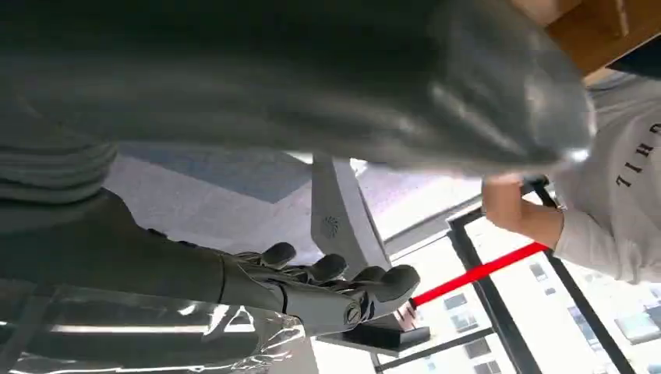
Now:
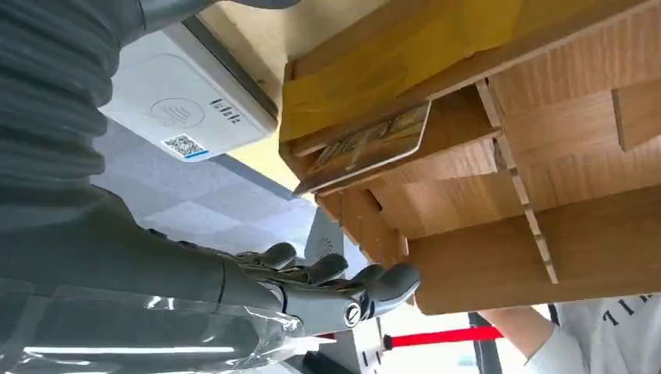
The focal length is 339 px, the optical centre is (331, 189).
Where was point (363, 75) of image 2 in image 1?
out of view
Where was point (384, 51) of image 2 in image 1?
out of view
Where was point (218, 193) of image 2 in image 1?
[204, 212]
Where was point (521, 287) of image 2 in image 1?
[603, 53]
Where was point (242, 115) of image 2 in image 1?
out of view
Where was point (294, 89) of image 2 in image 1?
out of view
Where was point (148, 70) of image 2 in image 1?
out of view
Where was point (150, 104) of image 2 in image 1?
out of view
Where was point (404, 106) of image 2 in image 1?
out of view
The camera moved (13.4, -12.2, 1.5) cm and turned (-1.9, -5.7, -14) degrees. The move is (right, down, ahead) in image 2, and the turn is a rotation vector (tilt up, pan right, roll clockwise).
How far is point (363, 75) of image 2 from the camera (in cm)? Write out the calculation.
Match in image 1: out of view, so can't triangulate
Depth ≈ 17.0 cm
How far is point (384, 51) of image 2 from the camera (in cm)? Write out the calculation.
Match in image 1: out of view, so can't triangulate
Depth ≈ 16.6 cm
